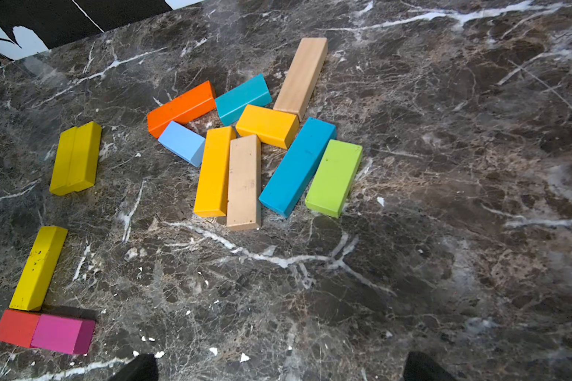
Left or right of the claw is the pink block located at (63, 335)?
left
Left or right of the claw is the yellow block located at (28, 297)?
left
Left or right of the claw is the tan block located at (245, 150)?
left
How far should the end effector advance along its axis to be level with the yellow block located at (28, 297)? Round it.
0.14 m
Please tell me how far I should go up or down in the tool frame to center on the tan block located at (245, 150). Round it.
up 0.04 m
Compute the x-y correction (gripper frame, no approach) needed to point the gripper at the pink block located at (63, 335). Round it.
left 0.21 m, then down 0.11 m
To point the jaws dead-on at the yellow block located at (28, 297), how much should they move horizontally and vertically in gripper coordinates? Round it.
left 0.27 m, then down 0.10 m
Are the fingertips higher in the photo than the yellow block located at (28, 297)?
no
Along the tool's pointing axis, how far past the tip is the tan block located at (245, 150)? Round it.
0.19 m
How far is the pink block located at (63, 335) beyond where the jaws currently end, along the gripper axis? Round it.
0.11 m
